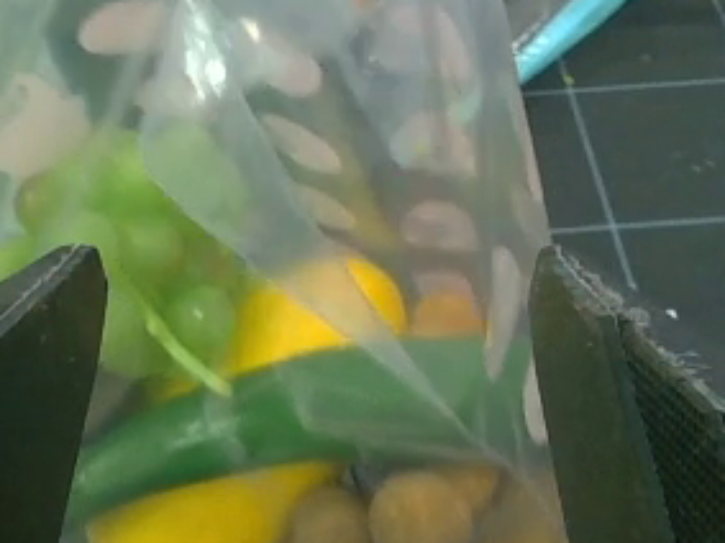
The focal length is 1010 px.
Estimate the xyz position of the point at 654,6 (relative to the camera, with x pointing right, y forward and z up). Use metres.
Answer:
(0.185, 0.624, 0.168)

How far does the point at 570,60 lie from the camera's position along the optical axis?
1.949 ft

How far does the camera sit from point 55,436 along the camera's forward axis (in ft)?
0.414

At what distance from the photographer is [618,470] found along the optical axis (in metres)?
0.111

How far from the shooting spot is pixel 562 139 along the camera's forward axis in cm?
55.5

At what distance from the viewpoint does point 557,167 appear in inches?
21.30

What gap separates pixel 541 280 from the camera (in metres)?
0.153

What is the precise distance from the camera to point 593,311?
0.120 metres

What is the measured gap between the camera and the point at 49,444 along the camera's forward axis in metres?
0.124

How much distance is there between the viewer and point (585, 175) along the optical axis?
538 millimetres
